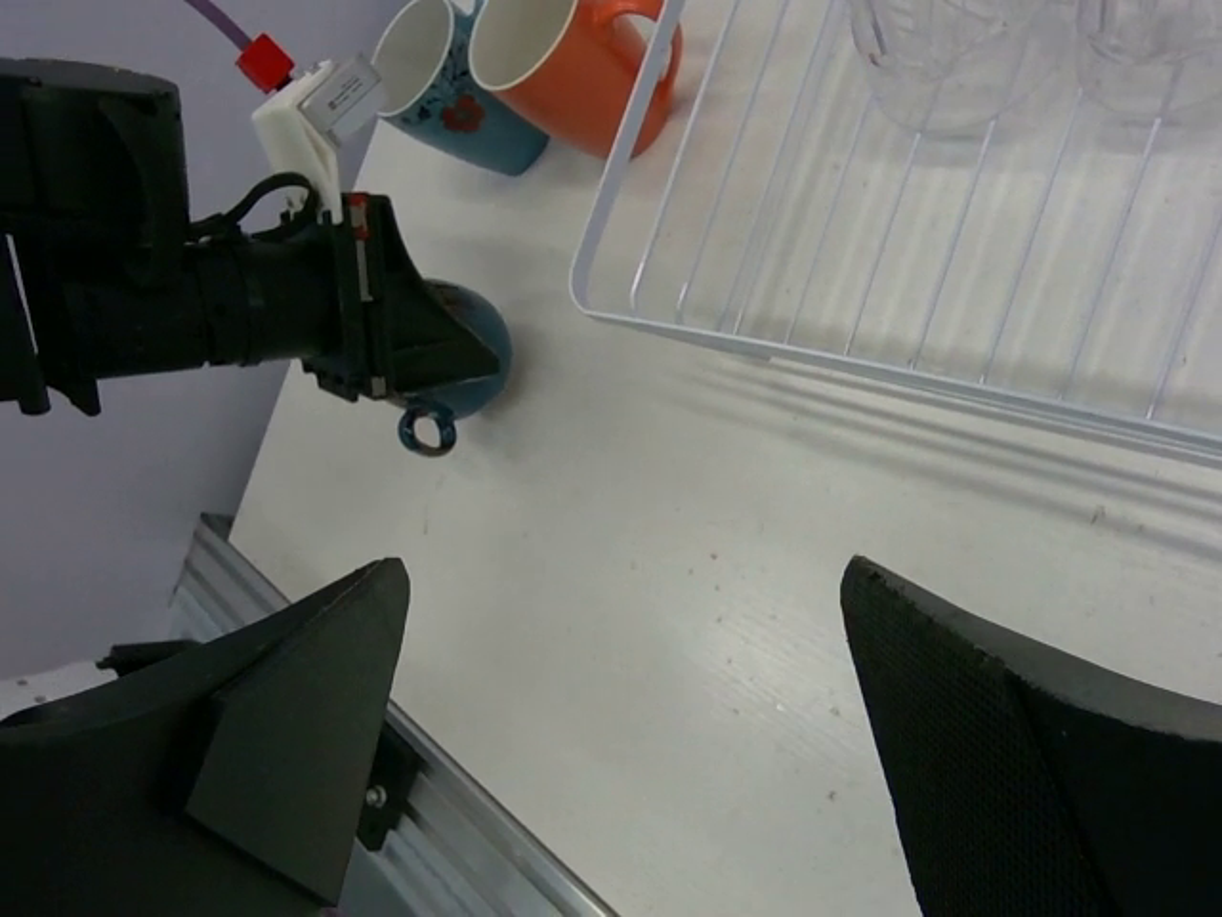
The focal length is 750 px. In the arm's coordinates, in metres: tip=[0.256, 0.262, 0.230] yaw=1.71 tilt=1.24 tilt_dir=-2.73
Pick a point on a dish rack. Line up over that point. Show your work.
Dish rack: at (1020, 266)
Going straight down, the gripper lands at: (934, 623)
Offset right in the image ≈ 0.054 m
Offset up in the image ≈ 0.146 m
Image right, in the arm's axes = (cos(yaw), sin(yaw)) = (cos(1.71), sin(1.71)) = (-0.139, 0.990)
Image up, in the arm's axes = (-sin(yaw), cos(yaw)) = (-0.990, -0.139)
Move = offset right × image right + offset up × image up = 0.054 × (-0.139, 0.990) + 0.146 × (-0.990, -0.139) = (-0.152, 0.033) m
Target = tip + move = (0.256, 0.262) + (-0.152, 0.033) = (0.104, 0.295) m
Distance to move = √((-0.152)² + 0.033²) = 0.156 m
Lined up already (within 0.02 m)? 0.156 ≥ 0.02, so no
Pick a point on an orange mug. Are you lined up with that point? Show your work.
Orange mug: at (562, 62)
Going straight down, the gripper lands at: (934, 623)
Offset right in the image ≈ -0.126 m
Offset up in the image ≈ 0.282 m
Image right, in the arm's axes = (cos(yaw), sin(yaw)) = (cos(1.71), sin(1.71)) = (-0.139, 0.990)
Image up, in the arm's axes = (-sin(yaw), cos(yaw)) = (-0.990, -0.139)
Move = offset right × image right + offset up × image up = -0.126 × (-0.139, 0.990) + 0.282 × (-0.990, -0.139) = (-0.262, -0.164) m
Target = tip + move = (0.256, 0.262) + (-0.262, -0.164) = (-0.006, 0.098) m
Distance to move = √((-0.262)² + (-0.164)²) = 0.309 m
Lined up (within 0.02 m)? 0.309 ≥ 0.02, so no
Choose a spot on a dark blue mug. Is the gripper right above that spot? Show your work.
Dark blue mug: at (440, 106)
Going straight down, the gripper lands at: (934, 623)
Offset right in the image ≈ -0.227 m
Offset up in the image ≈ 0.310 m
Image right, in the arm's axes = (cos(yaw), sin(yaw)) = (cos(1.71), sin(1.71)) = (-0.139, 0.990)
Image up, in the arm's axes = (-sin(yaw), cos(yaw)) = (-0.990, -0.139)
Move = offset right × image right + offset up × image up = -0.227 × (-0.139, 0.990) + 0.310 × (-0.990, -0.139) = (-0.275, -0.268) m
Target = tip + move = (0.256, 0.262) + (-0.275, -0.268) = (-0.019, -0.006) m
Distance to move = √((-0.275)² + (-0.268)²) = 0.384 m
Lined up (within 0.02 m)? 0.384 ≥ 0.02, so no
